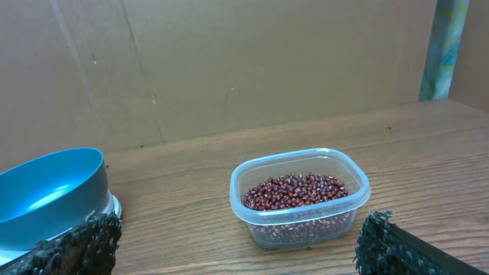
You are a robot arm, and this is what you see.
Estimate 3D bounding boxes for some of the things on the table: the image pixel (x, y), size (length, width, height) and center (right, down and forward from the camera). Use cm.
clear plastic container: [321, 222], [15.6, 11.7, 7.4], [6.6, 8.2, 31.8] cm

